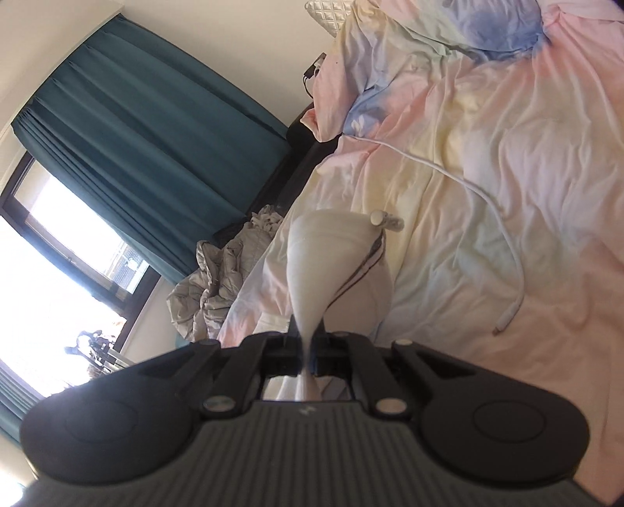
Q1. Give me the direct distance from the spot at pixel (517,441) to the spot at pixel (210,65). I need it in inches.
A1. 83.0 in

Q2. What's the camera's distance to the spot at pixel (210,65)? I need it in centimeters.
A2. 157.7 cm

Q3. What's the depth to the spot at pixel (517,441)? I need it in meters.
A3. 0.036 m

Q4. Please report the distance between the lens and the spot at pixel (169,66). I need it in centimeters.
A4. 148.9 cm

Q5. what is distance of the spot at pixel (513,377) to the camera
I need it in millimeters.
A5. 170 mm

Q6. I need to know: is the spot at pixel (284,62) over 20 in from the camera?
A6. yes

